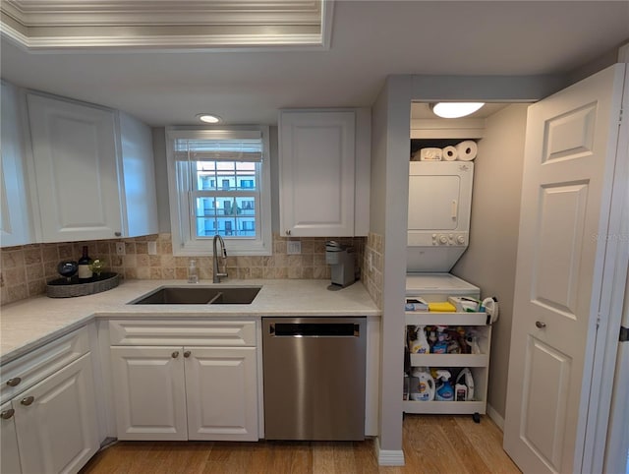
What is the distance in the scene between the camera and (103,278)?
1.97 m

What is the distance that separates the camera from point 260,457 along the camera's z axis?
5.18 ft

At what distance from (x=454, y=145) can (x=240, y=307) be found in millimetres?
2025

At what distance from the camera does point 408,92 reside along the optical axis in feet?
4.39

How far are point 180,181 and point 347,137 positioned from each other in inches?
55.3

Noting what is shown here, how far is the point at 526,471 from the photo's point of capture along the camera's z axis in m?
1.43

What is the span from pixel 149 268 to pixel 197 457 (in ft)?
4.63

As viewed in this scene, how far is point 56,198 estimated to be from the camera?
5.18 feet

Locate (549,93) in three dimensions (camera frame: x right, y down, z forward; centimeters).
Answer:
(122, -74, 136)

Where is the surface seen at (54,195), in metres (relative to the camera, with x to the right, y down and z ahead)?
(-1.55, -0.25, 1.57)

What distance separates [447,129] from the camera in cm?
192

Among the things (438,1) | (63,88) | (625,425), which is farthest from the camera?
(63,88)

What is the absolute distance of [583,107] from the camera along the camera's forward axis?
1.14 meters

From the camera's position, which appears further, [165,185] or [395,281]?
[165,185]

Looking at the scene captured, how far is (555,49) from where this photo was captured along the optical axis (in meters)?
1.12

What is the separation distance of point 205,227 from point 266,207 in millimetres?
561

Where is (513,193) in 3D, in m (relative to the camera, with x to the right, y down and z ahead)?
(1.27, -0.28, 1.67)

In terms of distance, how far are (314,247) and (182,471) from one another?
5.34 feet

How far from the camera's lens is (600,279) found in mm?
1084

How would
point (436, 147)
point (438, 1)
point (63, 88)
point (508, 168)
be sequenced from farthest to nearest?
point (436, 147)
point (508, 168)
point (63, 88)
point (438, 1)

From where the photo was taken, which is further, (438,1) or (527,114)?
(527,114)

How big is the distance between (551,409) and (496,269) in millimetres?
820

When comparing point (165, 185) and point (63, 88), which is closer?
point (63, 88)
